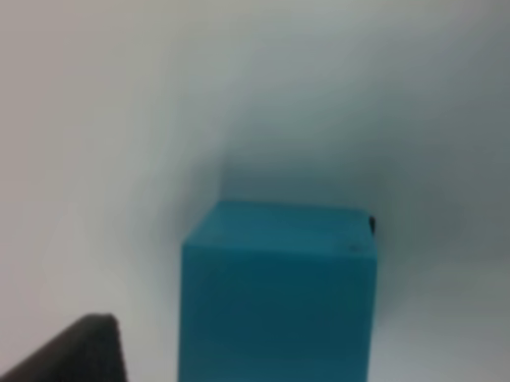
<question>Find the gripper displacement, left-right and up-down in the camera view, that aligns it with the blue block. (Unit: cm)</question>
<answer>left by 1, then up by 1</answer>
